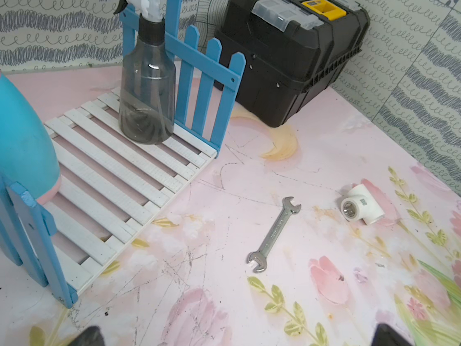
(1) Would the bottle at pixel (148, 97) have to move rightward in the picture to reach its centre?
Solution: yes
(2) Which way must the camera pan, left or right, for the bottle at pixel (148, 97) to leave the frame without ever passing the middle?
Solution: right
